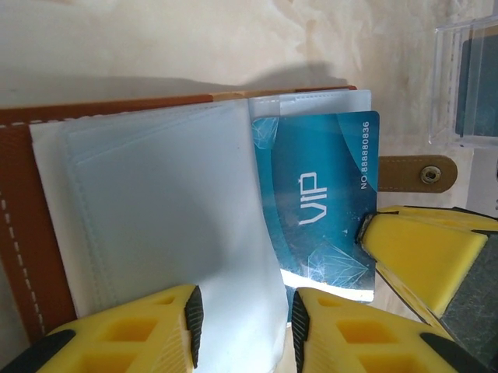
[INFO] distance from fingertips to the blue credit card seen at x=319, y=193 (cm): 5.1
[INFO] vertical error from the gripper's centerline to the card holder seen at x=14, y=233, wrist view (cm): up: 3.6
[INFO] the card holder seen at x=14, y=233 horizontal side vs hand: left
